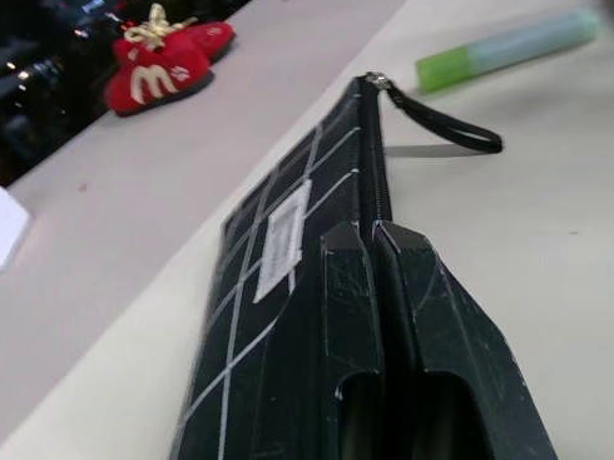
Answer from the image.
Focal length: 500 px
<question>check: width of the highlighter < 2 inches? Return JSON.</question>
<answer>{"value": true}</answer>
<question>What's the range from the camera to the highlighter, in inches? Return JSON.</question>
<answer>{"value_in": 12.0}</answer>
